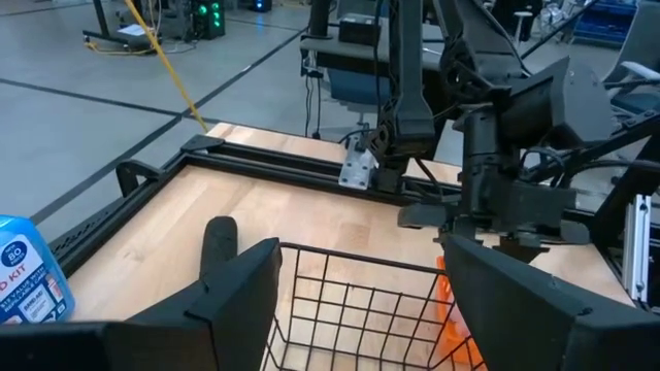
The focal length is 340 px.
- How far ahead of the fingertips is the basket at (356, 323), measured along the gripper's pointing direction? Round it.
- Approximately 22 centimeters
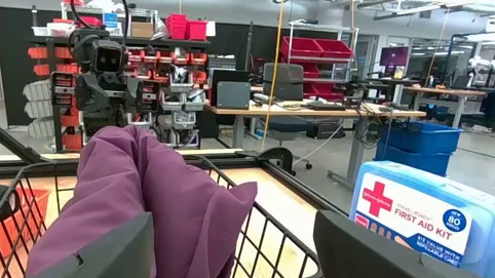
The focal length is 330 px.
- How far ahead of the fingertips is the first-aid box at (442, 217), measured along the gripper's pointing direction? Round it.
- Approximately 18 centimeters
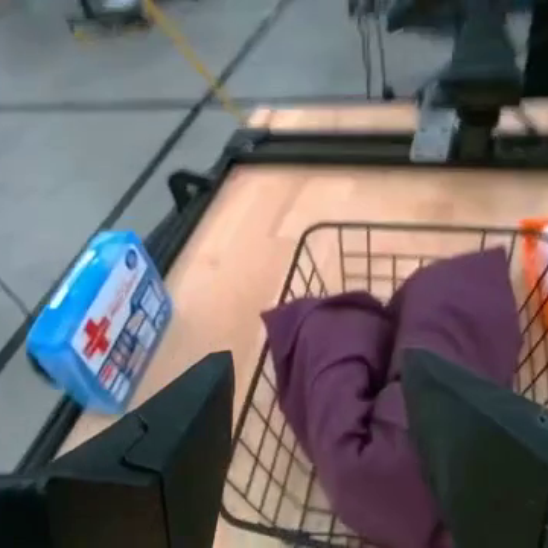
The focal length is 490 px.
- How far ahead of the fingertips is the blue box at (105, 317), measured along the gripper's pointing direction? Round it.
- Approximately 34 centimeters
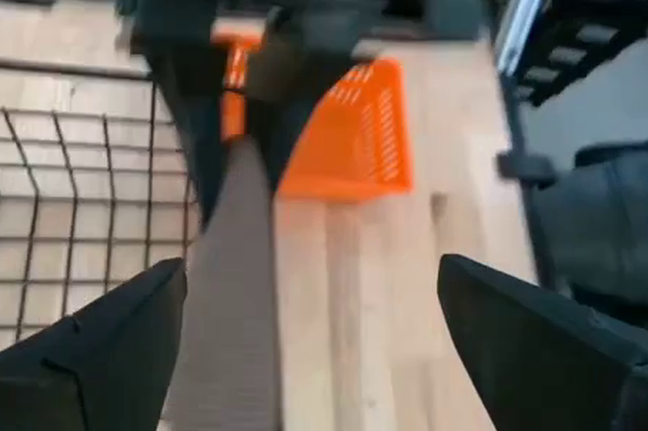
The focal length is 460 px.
- How far ahead of the fingertips is the basket at (350, 157), measured along the gripper's pointing direction? Round it.
- Approximately 27 centimeters
